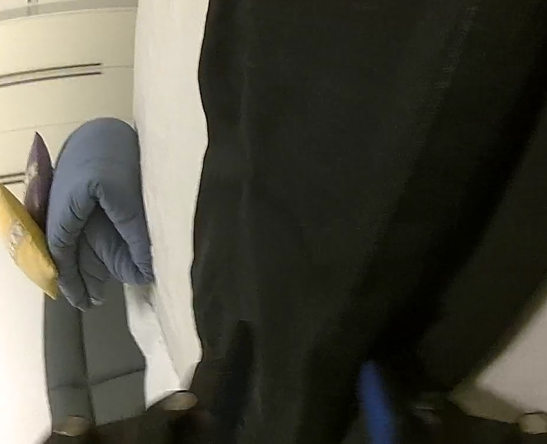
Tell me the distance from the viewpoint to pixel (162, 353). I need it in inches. 56.8 inches.
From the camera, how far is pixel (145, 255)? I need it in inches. 47.0 inches.
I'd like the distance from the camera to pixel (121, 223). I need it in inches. 44.8 inches.
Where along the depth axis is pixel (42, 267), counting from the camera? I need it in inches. 48.1 inches.
